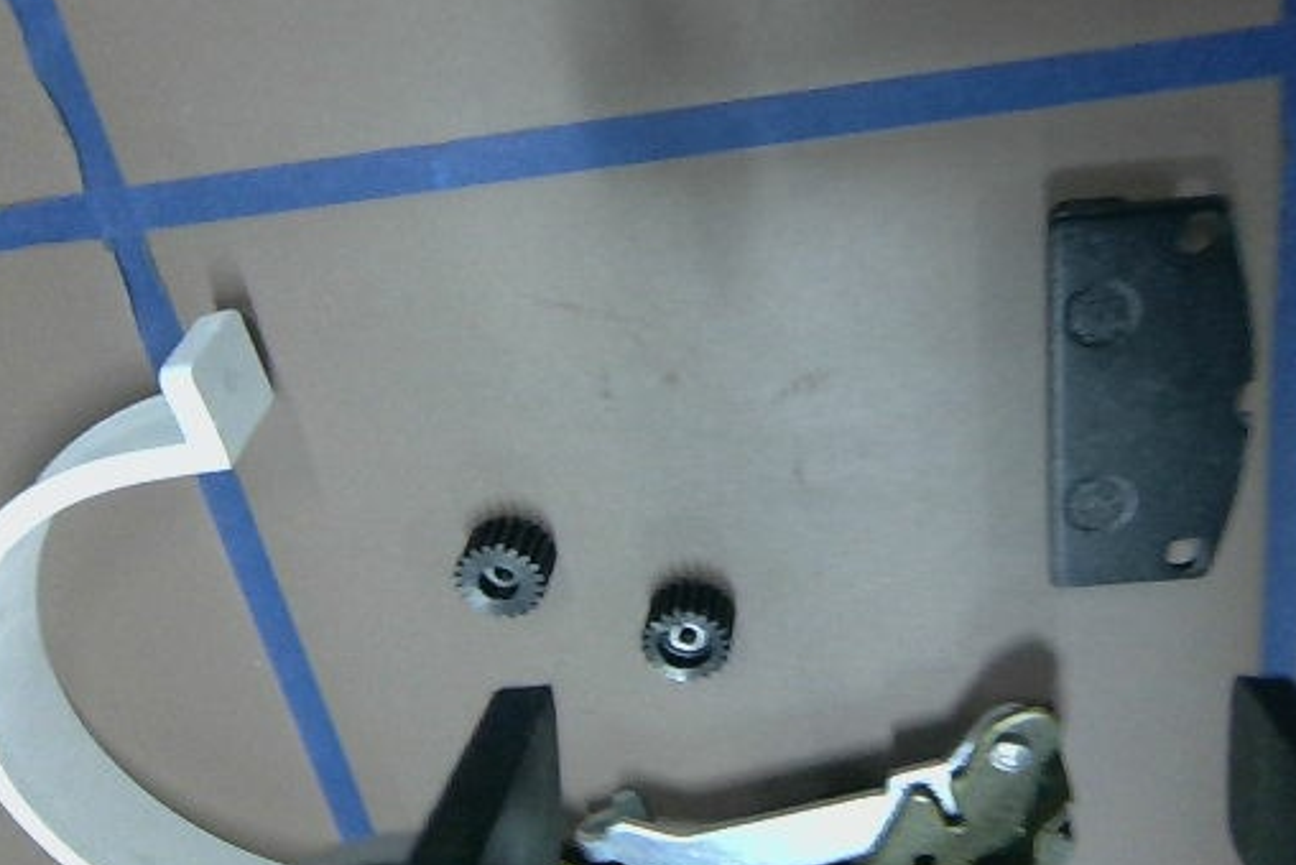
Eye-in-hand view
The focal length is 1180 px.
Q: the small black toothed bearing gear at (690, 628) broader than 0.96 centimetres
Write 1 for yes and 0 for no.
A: 1
